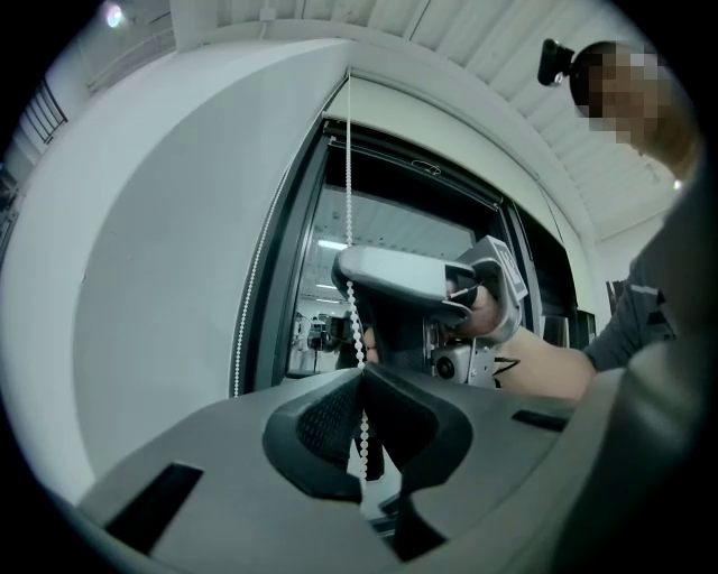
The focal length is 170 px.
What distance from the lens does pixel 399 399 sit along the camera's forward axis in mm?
70

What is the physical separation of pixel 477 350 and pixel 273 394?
0.165 meters

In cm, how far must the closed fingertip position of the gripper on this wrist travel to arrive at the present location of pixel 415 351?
5.9

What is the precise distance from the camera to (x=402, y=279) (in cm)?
11.7

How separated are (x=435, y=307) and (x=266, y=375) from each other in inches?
11.48

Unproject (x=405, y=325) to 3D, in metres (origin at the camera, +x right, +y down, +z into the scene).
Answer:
(0.041, 0.037, 0.148)

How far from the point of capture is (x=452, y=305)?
12.3 centimetres

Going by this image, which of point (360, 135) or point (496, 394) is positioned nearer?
point (496, 394)

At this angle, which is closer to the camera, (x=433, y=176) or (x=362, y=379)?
(x=362, y=379)

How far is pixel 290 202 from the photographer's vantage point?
34.2cm

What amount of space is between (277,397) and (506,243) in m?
0.884

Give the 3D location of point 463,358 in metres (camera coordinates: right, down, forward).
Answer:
(0.092, 0.065, 0.129)

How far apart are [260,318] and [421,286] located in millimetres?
276

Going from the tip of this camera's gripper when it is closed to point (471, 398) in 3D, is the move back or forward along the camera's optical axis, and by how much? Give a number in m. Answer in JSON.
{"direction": "back", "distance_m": 0.059}

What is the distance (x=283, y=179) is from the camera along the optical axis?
311 millimetres

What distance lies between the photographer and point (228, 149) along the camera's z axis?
5.16 inches

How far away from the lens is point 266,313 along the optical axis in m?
0.284

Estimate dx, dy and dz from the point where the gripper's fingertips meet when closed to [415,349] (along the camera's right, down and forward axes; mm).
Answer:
(44, 6, 38)

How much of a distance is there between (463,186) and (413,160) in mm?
252

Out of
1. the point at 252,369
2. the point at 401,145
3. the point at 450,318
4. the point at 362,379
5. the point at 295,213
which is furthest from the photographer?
the point at 401,145

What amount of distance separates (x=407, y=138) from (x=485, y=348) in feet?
2.208

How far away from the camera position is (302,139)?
0.349 meters

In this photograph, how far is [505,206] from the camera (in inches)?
23.97

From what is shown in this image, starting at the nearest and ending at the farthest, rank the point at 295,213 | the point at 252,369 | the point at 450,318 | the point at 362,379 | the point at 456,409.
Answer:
the point at 456,409 → the point at 362,379 → the point at 450,318 → the point at 252,369 → the point at 295,213

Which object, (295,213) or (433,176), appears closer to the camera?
(295,213)

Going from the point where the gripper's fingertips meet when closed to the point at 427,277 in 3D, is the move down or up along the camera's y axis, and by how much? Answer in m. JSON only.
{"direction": "up", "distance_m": 0.059}

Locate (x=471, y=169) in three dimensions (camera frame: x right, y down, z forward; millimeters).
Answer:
(465, -482, 545)
